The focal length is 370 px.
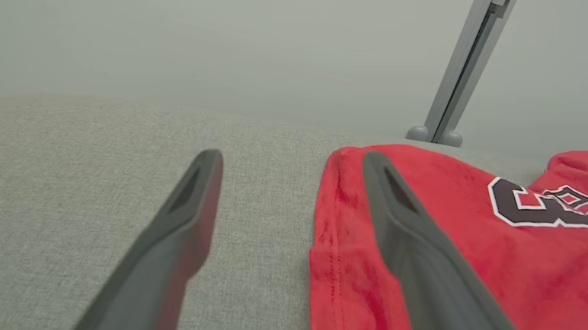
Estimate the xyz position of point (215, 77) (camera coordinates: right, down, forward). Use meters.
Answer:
(-0.152, -0.172, 0.718)

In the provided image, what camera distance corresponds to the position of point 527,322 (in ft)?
0.713

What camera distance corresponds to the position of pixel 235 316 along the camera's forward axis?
8.60 inches

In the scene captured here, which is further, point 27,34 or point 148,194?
point 27,34

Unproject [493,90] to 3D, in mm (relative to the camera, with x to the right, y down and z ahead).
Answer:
(382, -144, 693)

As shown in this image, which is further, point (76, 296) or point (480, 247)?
point (480, 247)

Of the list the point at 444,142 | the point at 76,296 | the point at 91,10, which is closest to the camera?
the point at 76,296

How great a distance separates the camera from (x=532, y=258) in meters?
0.242

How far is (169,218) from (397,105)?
698 millimetres

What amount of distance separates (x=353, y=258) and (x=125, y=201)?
171 millimetres

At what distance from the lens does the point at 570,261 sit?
0.248 meters

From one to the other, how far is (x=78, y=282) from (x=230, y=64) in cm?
54.3

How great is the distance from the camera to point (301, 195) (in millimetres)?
313

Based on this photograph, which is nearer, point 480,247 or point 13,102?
point 480,247

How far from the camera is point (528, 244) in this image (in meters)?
0.251

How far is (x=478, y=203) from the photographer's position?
0.283 metres

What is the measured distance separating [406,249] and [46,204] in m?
0.277

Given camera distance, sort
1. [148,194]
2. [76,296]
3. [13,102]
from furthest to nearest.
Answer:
[13,102], [148,194], [76,296]

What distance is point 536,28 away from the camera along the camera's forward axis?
2.024 feet

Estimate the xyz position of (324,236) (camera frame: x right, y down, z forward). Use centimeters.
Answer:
(2.1, 5.0, 26.6)

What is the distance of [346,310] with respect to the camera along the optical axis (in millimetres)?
216

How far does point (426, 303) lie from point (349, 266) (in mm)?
169
